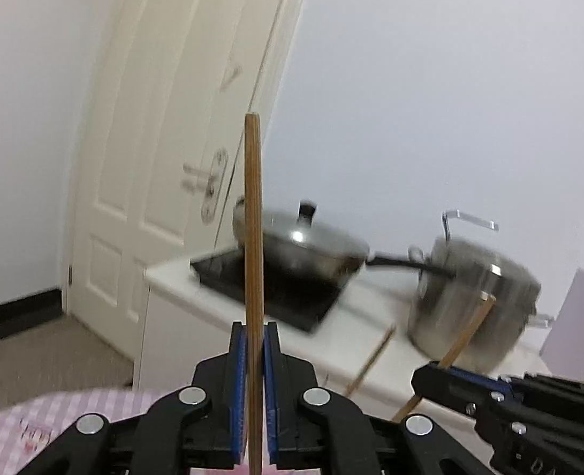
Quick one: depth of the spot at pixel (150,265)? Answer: 1242 millimeters.
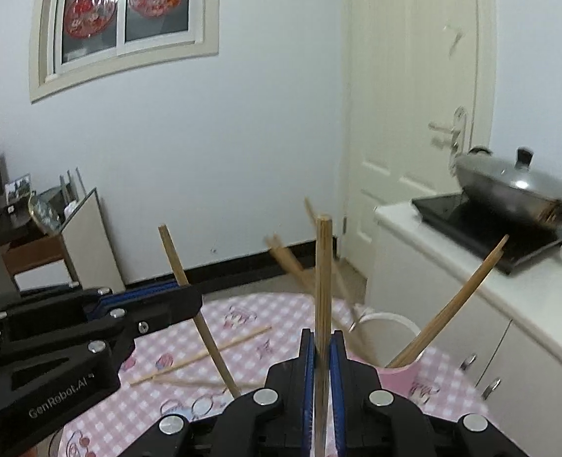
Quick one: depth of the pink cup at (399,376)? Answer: 244 millimeters.
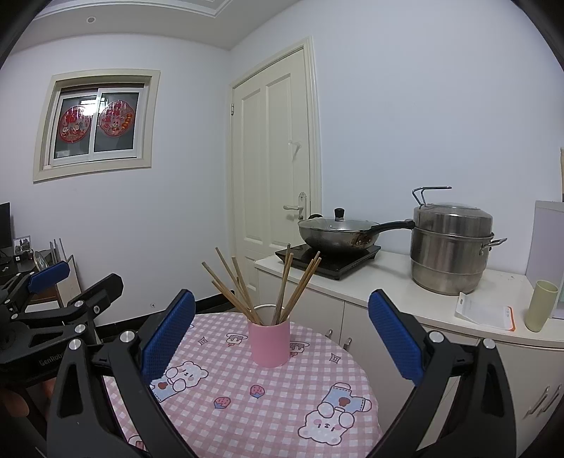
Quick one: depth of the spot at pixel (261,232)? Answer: 1606 millimeters.
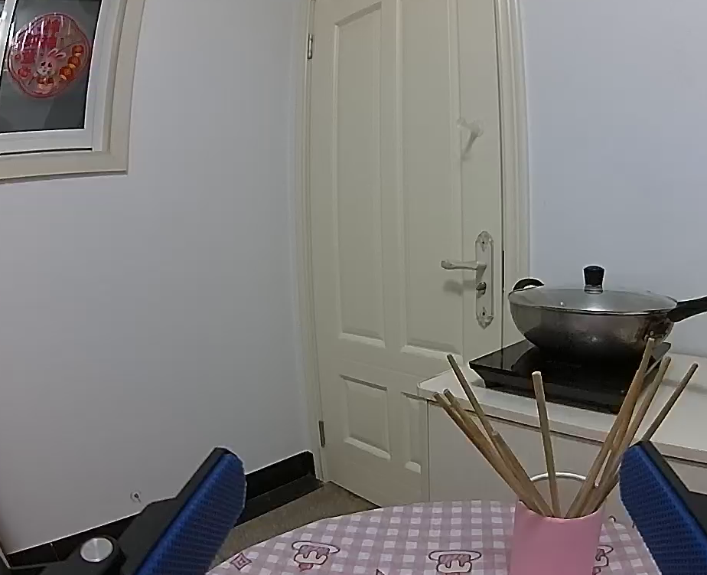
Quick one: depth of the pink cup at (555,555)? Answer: 322 millimeters.
